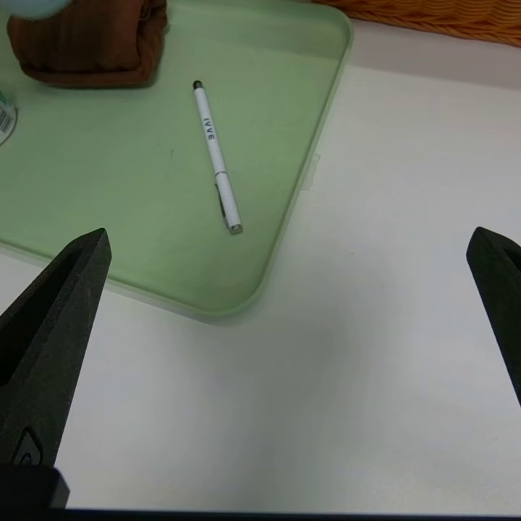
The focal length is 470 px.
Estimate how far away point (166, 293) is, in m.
0.324
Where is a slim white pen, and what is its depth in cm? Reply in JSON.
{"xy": [229, 205], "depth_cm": 32.8}
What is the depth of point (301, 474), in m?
0.272
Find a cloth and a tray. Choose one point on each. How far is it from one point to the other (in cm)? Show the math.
Cloth: pixel (90, 48), depth ≈ 35.5 cm
Tray: pixel (100, 165), depth ≈ 37.0 cm
Offset across the image ≈ 8.6 cm
Depth offset = 37.0 − 35.5 = 1.5 cm
Distance = √(offset across the image² + depth offset²) = √(8.6² + 1.5²) = 8.7 cm
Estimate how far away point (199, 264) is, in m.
0.327
